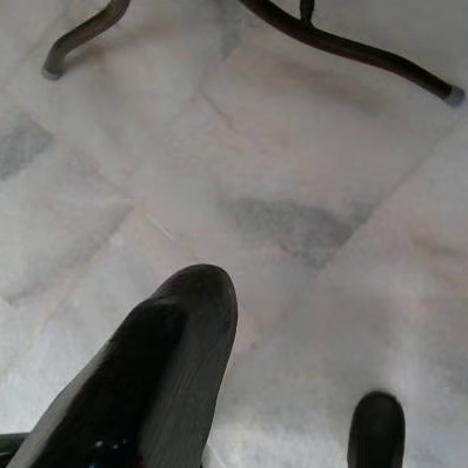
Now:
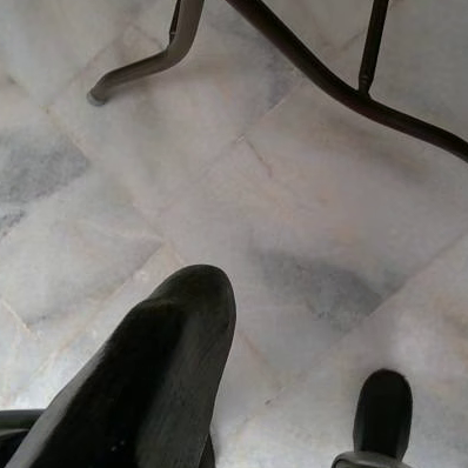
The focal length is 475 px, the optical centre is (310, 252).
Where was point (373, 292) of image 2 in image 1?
[343, 225]
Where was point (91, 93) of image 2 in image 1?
[44, 67]
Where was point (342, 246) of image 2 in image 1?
[308, 184]
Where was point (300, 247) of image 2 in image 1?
[267, 191]
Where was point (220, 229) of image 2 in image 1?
[187, 184]
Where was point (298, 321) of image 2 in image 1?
[273, 263]
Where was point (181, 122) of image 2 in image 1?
[137, 86]
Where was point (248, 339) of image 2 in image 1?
hidden
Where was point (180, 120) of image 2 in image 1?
[136, 84]
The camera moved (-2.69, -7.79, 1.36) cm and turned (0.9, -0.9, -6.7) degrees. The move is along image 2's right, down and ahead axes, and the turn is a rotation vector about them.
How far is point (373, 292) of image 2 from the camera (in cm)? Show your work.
In image 1: (343, 225)
Lens distortion: small
Without the rotation = (343, 225) rotated by (-0.9, 0.9, 6.7) degrees = (353, 237)
Parallax in y = 237 - 292 = -55 px
Pixels from centre = 237 - 252 = -15 px
Depth = (focal length * move down - pixels from centre * move ahead) / parallax = (475 * (-7.79) - (-15) * 1.36) / (-55) = (-3700.25 - (-20.4)) / (-55) = -3679.85 / (-55) = 66.9 cm
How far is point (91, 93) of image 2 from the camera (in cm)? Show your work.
In image 1: (44, 67)
Lens distortion: small
Without the rotation = (44, 67) rotated by (-0.9, 0.9, 6.7) degrees = (78, 48)
Parallax in y = 48 - 93 = -45 px
Pixels from centre = 48 - 252 = -204 px
Depth = (focal length * move down - pixels from centre * move ahead) / parallax = (475 * (-7.79) - (-204) * 1.36) / (-45) = (-3700.25 - (-277.44)) / (-45) = -3422.81 / (-45) = 76.1 cm
